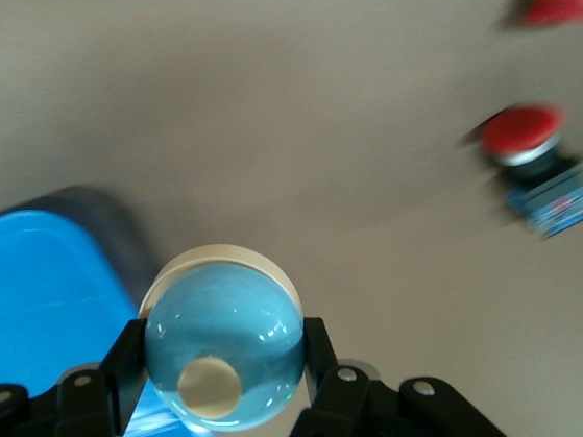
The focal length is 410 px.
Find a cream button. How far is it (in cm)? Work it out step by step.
Position in the image: (210, 388)
Endpoints: (187, 365), (232, 410)
Apparent size = √((232 - 187)² + (410 - 365)²) = 64 px
Physical size ≈ 1.9 cm
Depth = focal length × physical size / apparent size = 410 × 1.9 / 64 = 12.2 cm
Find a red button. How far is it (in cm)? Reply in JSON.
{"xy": [526, 136], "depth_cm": 22.4}
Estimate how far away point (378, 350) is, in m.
0.325
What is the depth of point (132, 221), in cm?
27.5
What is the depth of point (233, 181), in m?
0.264
